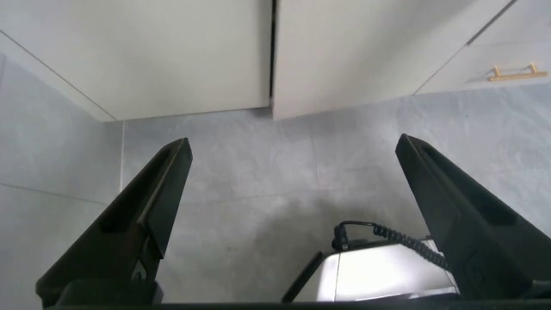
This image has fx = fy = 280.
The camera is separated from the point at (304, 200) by 773 mm.
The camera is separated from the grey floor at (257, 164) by 800 mm.
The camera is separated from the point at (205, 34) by 443 mm.
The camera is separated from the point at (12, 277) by 421 mm.
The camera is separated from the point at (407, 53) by 545 mm.
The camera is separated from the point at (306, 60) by 538 mm.
